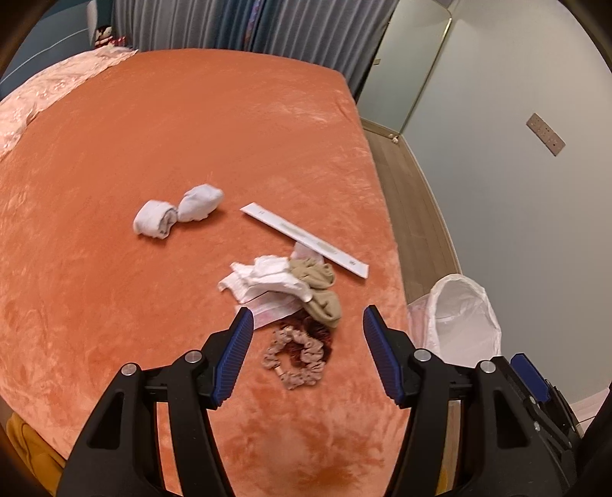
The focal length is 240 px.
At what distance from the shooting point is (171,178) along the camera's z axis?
37.6 centimetres

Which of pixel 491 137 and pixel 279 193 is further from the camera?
pixel 491 137

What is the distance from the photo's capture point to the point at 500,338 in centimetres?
35.6

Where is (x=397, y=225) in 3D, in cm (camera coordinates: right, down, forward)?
(50.1, -13.0, 123.7)

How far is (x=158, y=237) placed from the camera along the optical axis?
0.298m

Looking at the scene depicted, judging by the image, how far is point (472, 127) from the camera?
3.406 ft

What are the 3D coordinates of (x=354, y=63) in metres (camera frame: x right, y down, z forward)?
(0.370, -1.440, 1.388)

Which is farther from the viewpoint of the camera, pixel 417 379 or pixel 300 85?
pixel 300 85

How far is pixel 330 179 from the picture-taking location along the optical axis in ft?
1.582

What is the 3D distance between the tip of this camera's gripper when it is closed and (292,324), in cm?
16.7

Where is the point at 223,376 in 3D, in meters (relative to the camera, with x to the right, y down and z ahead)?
(-0.029, 0.045, 0.070)

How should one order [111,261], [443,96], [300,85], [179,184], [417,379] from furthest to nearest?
[443,96]
[300,85]
[179,184]
[111,261]
[417,379]

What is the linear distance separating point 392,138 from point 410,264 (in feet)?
4.351

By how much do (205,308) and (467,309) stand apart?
0.524m

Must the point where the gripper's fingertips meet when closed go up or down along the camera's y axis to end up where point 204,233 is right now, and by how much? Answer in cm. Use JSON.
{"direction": "up", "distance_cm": 5.8}

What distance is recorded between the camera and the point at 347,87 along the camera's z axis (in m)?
0.974

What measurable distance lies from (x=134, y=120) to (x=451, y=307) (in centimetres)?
94.1

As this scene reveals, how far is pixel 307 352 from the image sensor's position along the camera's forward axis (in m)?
0.246

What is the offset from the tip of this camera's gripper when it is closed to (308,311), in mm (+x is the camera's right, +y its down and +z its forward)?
(1, 41, 149)

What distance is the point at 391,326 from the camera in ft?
1.111

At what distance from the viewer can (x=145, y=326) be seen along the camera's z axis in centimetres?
23.8

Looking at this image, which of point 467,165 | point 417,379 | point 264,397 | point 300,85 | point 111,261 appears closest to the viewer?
point 417,379

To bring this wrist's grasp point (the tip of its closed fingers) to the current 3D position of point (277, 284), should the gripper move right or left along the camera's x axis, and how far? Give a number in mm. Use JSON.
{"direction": "left", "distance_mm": 33}

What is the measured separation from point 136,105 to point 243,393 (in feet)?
2.655

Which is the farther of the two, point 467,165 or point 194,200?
point 467,165

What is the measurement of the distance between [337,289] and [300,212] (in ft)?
0.495

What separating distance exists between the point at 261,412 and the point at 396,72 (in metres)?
2.198
